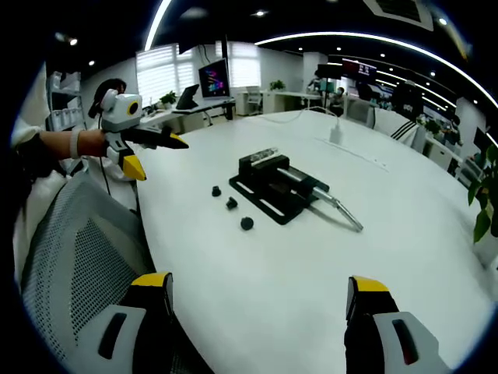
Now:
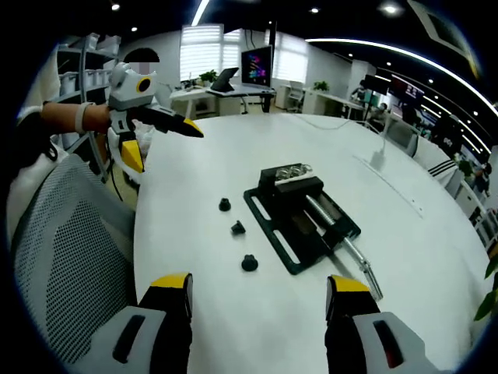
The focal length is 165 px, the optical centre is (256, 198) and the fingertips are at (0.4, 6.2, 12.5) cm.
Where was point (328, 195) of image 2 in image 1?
[296, 168]
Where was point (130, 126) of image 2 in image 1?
[126, 145]
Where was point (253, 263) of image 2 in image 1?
[249, 222]
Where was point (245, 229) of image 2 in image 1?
[237, 202]
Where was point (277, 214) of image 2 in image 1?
[258, 187]
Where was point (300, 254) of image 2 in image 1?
[283, 209]
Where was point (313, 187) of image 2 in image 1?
[281, 162]
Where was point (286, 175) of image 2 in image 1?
[258, 158]
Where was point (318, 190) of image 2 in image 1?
[286, 164]
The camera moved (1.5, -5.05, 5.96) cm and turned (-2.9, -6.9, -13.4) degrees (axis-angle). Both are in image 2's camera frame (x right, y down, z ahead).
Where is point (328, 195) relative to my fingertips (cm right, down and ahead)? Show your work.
Same point in image 1: (296, 168)
Lens distortion: small
Corrected for the turn = (296, 168) rotated by (2.9, 6.9, 13.4) degrees = (325, 171)
Disparity in y = 171 - 195 = -24 px
Pixels from centre = 171 - 198 = -27 px
Depth = (focal length · move down - pixels from centre · move ahead) / disparity = (165 · (-5.05) - (-27) · 5.96) / (-24) = (-833.25 - (-160.92)) / (-24) = -672.33 / (-24) = 28.0 cm
Right of the camera ≈ 13.1 cm
Down from the camera ≈ -0.5 cm
From the fingertips = (right, down, depth) - fingertips = (13.1, -0.5, 28.0) - (0.4, 6.2, 12.5) = (12.7, -6.7, 15.5) cm
Is that point where the fingertips would close? no
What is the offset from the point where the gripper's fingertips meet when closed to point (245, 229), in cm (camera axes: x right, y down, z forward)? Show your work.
Same point in image 1: (237, 202)
Lens distortion: small
Corrected for the turn = (237, 202) rotated by (2.9, 6.9, 13.4) degrees = (257, 192)
Disparity in y = 192 - 229 = -37 px
Pixels from centre = 192 - 198 = -6 px
Depth = (focal length · move down - pixels from centre · move ahead) / disparity = (165 · (-5.05) - (-6) · 5.96) / (-37) = (-833.25 - (-35.76)) / (-37) = -797.49 / (-37) = 21.6 cm
Right of the camera = (x - centre x) · depth / focal length = (245 - 256) · 21.6 / 165 = -1.4 cm
Down from the camera = (y - centre y) · depth / focal length = (229 - 198) · 21.6 / 165 = 4.1 cm
From the fingertips = (right, down, depth) - fingertips = (-1.4, 4.1, 21.6) - (0.4, 6.2, 12.5) = (-1.8, -2.1, 9.1) cm
Is that point where the fingertips would close? no
